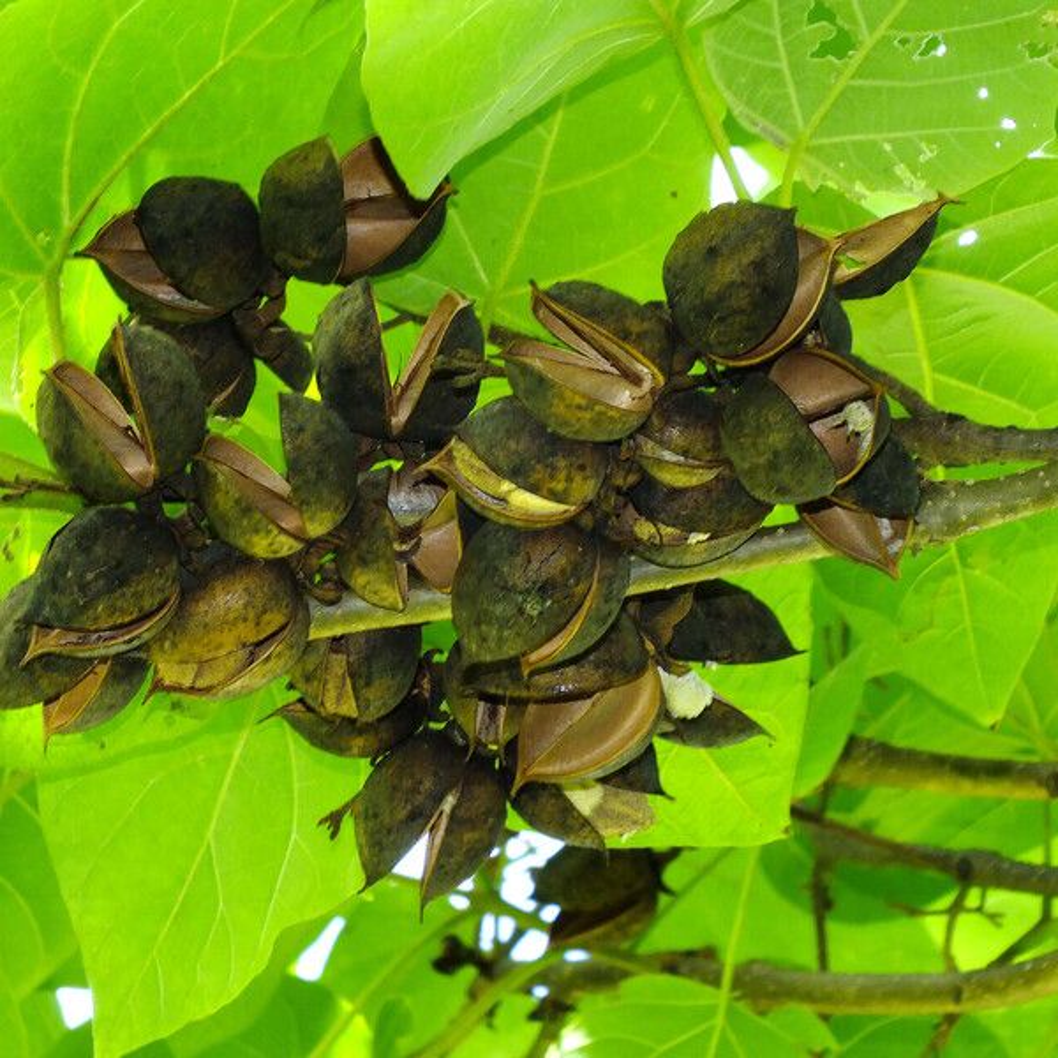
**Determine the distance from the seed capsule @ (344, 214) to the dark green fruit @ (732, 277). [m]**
0.121

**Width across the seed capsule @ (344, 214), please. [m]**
0.031

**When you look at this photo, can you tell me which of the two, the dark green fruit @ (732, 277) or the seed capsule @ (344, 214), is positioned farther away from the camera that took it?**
seed capsule

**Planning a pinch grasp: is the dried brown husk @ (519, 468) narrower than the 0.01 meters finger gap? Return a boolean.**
False

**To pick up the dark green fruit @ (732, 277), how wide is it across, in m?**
0.030

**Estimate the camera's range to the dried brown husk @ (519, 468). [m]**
0.487

